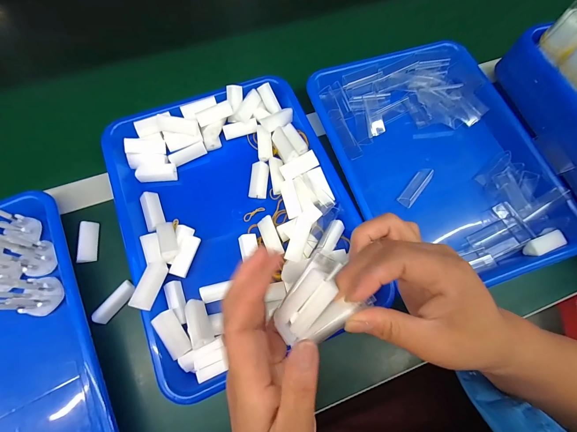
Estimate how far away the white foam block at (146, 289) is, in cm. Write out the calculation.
Edges: (161, 261), (138, 309)
Actual size ≈ 5.4 cm
Apparent size = sqrt((161 - 138)^2 + (309 - 261)^2) = 53 px
Focal length ≈ 270 px
Distance from the camera = focal length * actual size / apparent size = 270 * 5.4 / 53 = 27.5 cm
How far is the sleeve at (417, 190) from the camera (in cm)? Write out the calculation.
Edges: (431, 168), (403, 205)
Actual size ≈ 6.0 cm
Apparent size = sqrt((431 - 403)^2 + (205 - 168)^2) = 46 px
Distance from the camera = focal length * actual size / apparent size = 270 * 6.0 / 46 = 35.2 cm
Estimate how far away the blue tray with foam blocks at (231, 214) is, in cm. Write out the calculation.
Edges: (134, 115), (217, 393)
Actual size ≈ 34.5 cm
Apparent size = sqrt((217 - 134)^2 + (393 - 115)^2) = 290 px
Distance from the camera = focal length * actual size / apparent size = 270 * 34.5 / 290 = 32.1 cm
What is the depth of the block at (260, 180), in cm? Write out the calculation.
Edges: (261, 161), (256, 198)
Actual size ≈ 4.7 cm
Apparent size = sqrt((261 - 256)^2 + (198 - 161)^2) = 37 px
Distance from the camera = focal length * actual size / apparent size = 270 * 4.7 / 37 = 34.3 cm
